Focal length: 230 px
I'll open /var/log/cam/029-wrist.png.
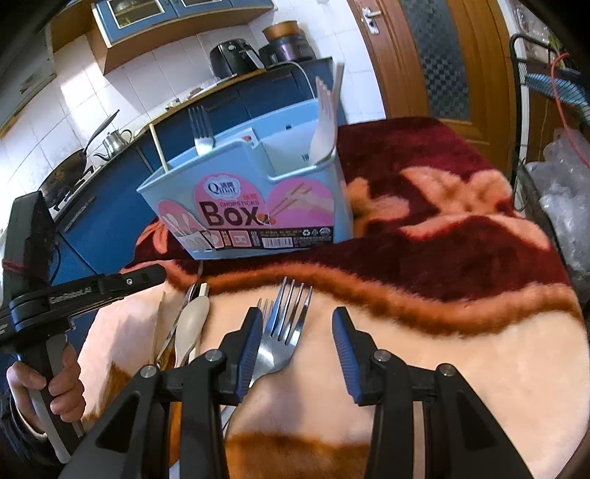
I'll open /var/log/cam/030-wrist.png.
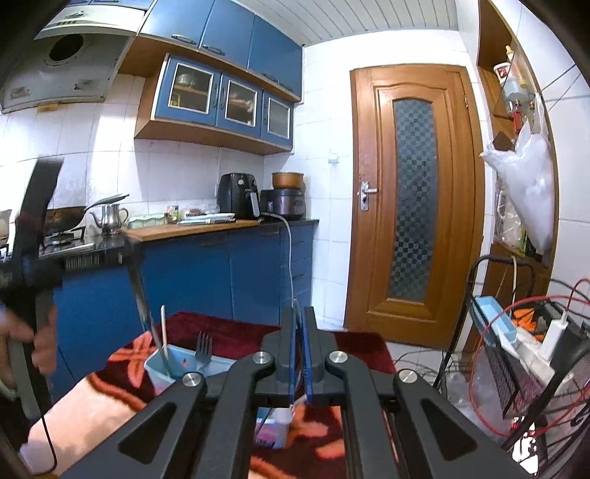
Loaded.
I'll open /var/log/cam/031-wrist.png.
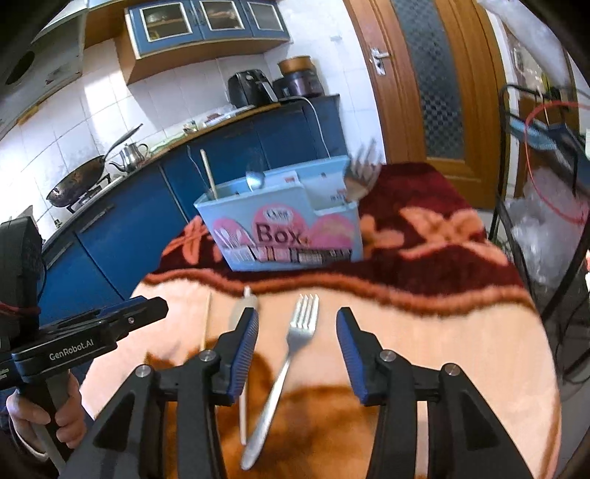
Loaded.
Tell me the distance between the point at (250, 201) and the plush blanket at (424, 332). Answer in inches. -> ~8.2in
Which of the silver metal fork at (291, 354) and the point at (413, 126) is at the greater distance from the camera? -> the point at (413, 126)
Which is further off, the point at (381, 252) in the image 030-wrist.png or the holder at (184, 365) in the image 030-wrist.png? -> the point at (381, 252) in the image 030-wrist.png
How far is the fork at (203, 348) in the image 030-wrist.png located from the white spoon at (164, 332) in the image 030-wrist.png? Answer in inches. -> ~3.0in
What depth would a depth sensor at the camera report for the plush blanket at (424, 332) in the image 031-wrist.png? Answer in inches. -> ~6.4in
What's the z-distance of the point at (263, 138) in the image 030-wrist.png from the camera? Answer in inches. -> ~52.1in
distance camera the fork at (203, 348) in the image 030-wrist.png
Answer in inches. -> ~10.2in
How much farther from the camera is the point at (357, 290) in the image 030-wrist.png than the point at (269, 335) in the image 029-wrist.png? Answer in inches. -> 51.2in
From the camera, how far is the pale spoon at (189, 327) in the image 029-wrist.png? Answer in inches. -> ~6.3in
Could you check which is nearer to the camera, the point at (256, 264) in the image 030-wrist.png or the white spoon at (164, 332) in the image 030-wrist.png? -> the white spoon at (164, 332) in the image 030-wrist.png
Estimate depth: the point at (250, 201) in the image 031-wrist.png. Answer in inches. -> ~9.0in
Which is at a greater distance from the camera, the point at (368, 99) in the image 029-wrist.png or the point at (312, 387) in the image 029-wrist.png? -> the point at (368, 99) in the image 029-wrist.png
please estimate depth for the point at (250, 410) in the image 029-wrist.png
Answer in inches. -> ~4.5in
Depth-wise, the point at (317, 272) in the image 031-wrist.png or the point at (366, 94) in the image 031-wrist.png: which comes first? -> the point at (317, 272) in the image 031-wrist.png
